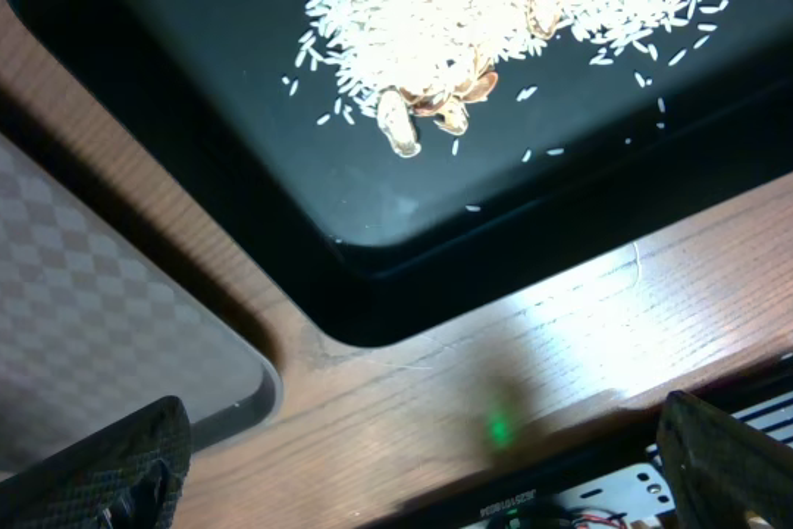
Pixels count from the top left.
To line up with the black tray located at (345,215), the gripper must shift left.
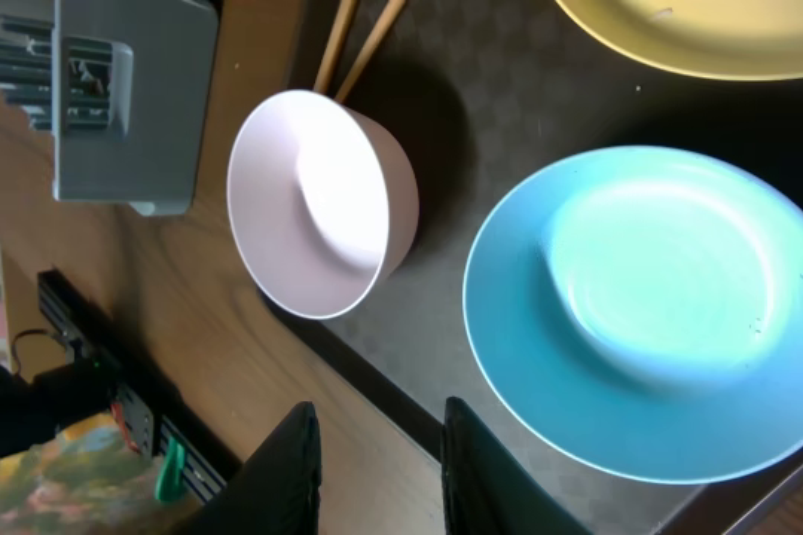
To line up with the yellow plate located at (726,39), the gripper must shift right.
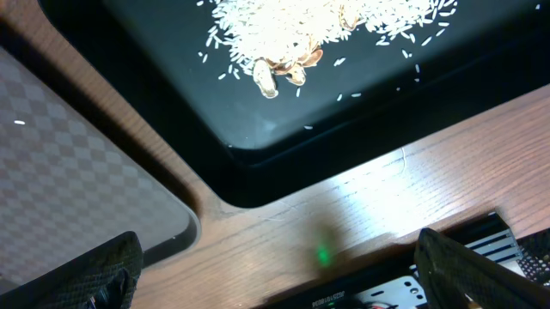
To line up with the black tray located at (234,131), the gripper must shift left.
